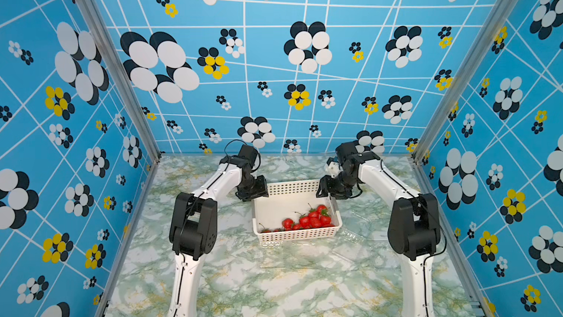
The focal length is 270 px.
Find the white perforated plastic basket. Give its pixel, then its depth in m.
(291, 210), 1.046 m
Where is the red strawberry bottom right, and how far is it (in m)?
(325, 221), 0.985 m
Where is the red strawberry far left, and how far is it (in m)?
(287, 223), 0.975 m
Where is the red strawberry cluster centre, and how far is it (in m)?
(313, 220), 0.975 m
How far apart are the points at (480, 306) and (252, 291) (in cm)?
70.7
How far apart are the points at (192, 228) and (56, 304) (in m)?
0.455
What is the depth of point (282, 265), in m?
0.911
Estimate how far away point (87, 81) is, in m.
0.827
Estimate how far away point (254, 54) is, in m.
0.927
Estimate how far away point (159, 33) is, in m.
0.868
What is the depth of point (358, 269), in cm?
89.8
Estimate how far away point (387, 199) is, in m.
0.656
